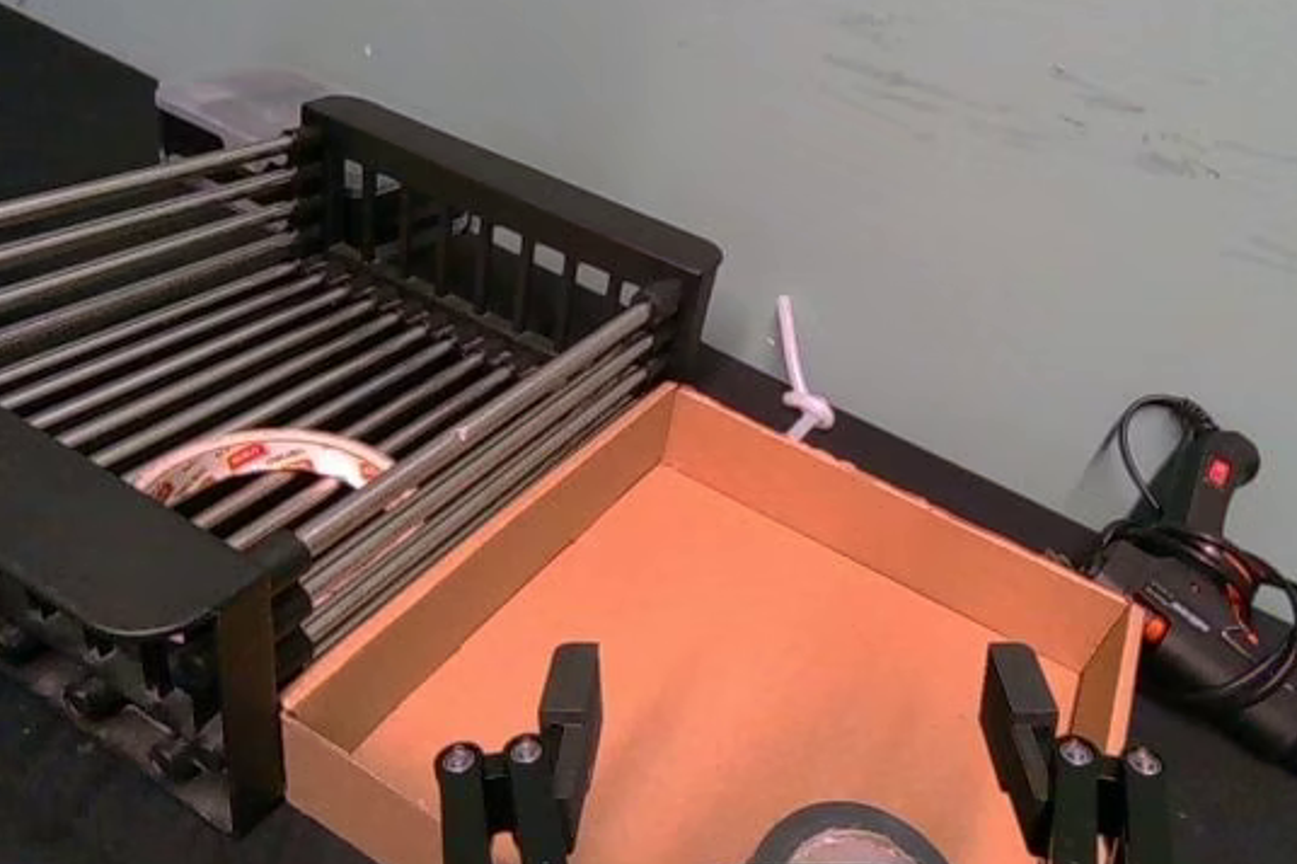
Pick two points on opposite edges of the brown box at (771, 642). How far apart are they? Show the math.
Actual size ≈ 26.3 cm
Edges: (338, 647), (1137, 638)
Apparent size = sqrt((1137 - 338)^2 + (647 - 638)^2) = 799 px
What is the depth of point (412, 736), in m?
0.28
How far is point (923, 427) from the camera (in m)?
0.49
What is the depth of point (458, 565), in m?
0.29
